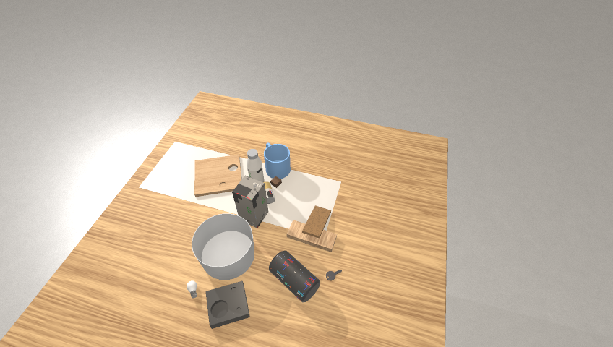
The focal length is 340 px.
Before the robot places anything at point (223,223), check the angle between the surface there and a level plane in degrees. 87 degrees
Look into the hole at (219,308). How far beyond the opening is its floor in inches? 0.5 inches
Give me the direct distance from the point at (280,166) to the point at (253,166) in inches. 3.6 inches
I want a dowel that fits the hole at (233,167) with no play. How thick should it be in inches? 1.2 inches
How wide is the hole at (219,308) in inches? 1.6 inches
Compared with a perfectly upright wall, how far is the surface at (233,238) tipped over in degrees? 90 degrees
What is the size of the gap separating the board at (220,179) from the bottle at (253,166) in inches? 1.0 inches
